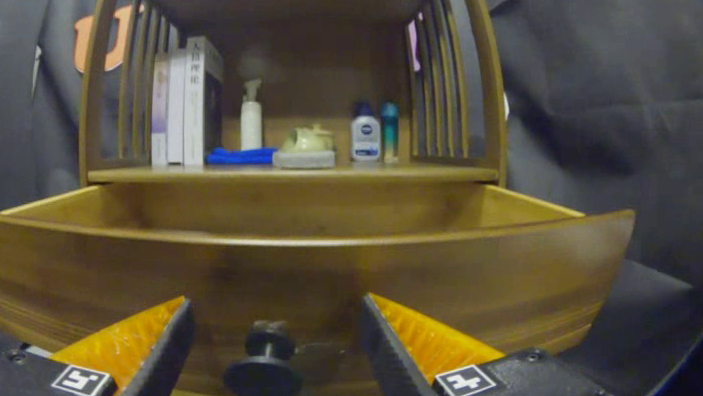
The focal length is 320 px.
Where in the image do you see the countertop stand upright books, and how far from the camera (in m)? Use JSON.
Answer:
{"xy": [189, 101], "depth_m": 0.479}

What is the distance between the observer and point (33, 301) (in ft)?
0.387

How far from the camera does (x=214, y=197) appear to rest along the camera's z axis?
14.58 inches

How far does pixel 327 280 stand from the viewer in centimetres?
14.2

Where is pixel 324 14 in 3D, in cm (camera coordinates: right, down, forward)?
(-3.8, -45.0, 58.6)

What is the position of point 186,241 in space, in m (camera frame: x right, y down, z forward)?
(-0.071, 0.023, 0.127)

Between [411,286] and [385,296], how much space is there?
0.045 feet

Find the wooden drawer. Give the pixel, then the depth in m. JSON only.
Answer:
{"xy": [294, 281], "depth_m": 0.139}

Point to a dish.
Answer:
(307,147)

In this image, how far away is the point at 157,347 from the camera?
85 millimetres

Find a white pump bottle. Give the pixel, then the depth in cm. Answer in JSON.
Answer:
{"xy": [252, 116], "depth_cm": 61.0}

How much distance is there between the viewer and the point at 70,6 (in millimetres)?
639

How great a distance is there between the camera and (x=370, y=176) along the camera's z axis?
0.346 m

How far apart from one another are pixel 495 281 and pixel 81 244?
21.9 cm

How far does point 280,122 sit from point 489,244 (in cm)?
60.2

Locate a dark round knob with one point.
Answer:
(264, 371)

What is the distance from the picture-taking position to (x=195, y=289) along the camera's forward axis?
5.24 inches

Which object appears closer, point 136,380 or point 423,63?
point 136,380

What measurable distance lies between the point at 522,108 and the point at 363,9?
61.8 centimetres

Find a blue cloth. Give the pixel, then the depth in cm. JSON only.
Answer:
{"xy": [241, 156], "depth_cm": 52.7}

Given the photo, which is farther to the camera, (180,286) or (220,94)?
(220,94)

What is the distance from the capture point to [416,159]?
67.8 centimetres

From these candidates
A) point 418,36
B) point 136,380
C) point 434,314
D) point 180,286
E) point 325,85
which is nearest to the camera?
point 136,380
